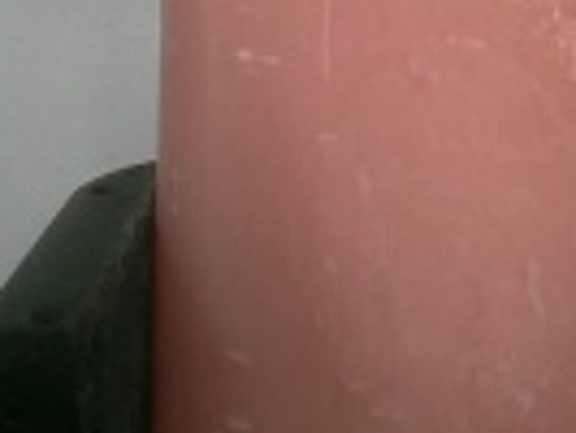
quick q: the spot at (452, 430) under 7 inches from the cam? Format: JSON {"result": true}
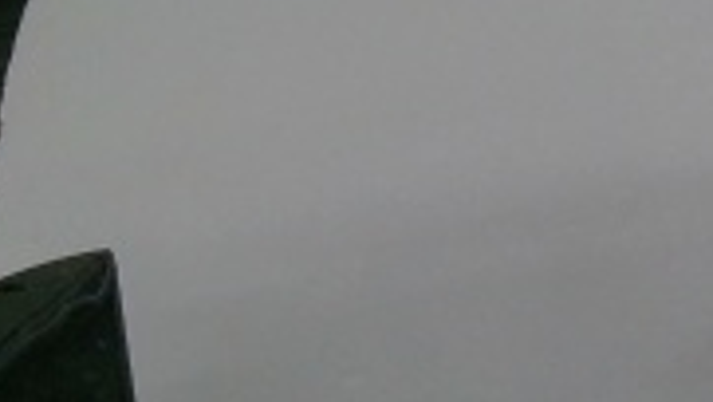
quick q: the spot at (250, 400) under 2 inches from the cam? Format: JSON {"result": false}
